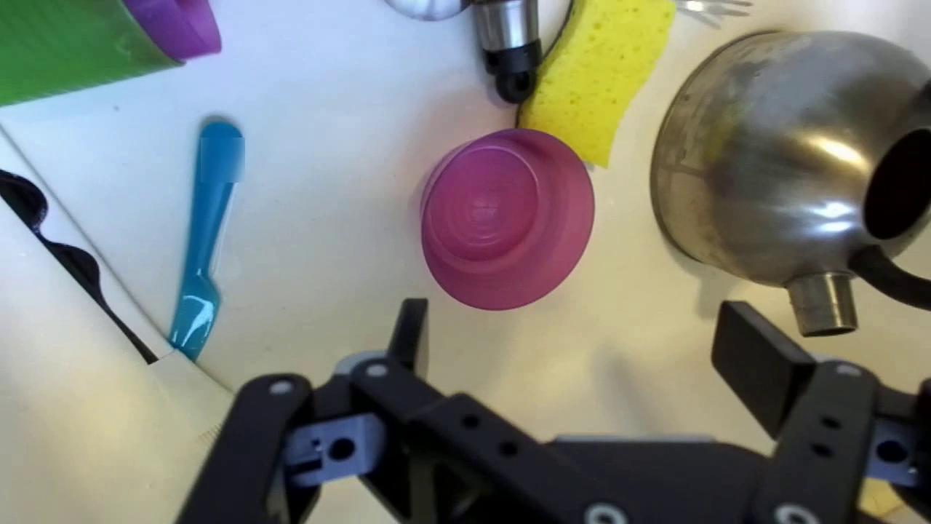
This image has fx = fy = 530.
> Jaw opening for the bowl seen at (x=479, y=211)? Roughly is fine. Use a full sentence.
The bowl seen at (x=479, y=211) is roughly 4in across.
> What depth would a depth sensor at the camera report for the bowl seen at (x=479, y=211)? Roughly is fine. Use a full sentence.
In camera coordinates, the bowl seen at (x=479, y=211) has a depth of 14in.
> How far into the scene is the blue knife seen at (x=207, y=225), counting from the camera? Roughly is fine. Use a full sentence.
The picture puts the blue knife seen at (x=207, y=225) at a depth of 12in.
